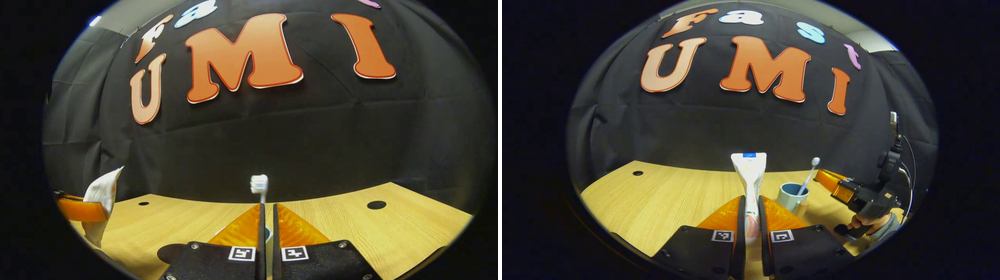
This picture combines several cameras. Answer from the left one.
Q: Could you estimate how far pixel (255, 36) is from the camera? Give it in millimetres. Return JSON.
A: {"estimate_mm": 361}
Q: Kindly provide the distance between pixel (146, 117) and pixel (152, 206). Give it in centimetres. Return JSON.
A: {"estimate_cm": 40.2}
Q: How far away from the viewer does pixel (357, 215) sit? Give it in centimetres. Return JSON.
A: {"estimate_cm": 24.0}
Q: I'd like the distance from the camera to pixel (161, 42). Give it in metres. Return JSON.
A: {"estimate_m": 0.465}
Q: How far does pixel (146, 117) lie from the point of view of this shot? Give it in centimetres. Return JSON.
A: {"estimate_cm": 53.3}
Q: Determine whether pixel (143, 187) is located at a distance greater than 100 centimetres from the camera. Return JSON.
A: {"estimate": false}
